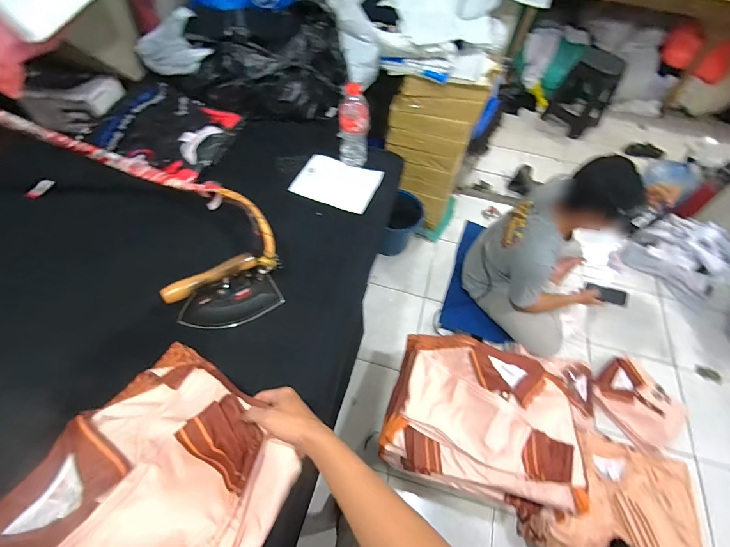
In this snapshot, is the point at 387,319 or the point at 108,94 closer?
the point at 108,94

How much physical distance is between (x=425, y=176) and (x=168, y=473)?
149.0 centimetres

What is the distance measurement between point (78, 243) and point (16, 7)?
0.677 meters

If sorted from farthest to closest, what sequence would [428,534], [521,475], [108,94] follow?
[108,94], [521,475], [428,534]

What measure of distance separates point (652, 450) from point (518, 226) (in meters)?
0.931

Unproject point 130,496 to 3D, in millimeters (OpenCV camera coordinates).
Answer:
(-349, 332, 537)

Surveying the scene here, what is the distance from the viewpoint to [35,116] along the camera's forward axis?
1.002 metres

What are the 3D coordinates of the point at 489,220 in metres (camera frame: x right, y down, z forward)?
(0.683, -0.293, 1.986)

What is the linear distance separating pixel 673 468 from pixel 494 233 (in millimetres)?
1021

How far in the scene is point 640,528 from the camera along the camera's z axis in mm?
1171

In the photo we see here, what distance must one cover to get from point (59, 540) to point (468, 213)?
194.6 cm

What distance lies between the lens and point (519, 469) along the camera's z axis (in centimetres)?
90.7

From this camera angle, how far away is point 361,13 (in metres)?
1.190

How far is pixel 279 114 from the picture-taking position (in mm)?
1056

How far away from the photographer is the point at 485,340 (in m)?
1.582

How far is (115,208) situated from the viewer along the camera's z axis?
103.3 centimetres

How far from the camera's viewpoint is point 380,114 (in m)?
1.535

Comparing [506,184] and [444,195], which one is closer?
[444,195]

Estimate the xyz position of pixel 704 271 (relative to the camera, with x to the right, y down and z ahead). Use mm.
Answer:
(1537, -7, 1638)

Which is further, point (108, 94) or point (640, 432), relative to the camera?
point (640, 432)

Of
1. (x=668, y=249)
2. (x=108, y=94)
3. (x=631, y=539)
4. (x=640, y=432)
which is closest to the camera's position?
(x=108, y=94)

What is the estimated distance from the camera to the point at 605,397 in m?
1.422

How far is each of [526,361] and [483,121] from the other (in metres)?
1.239
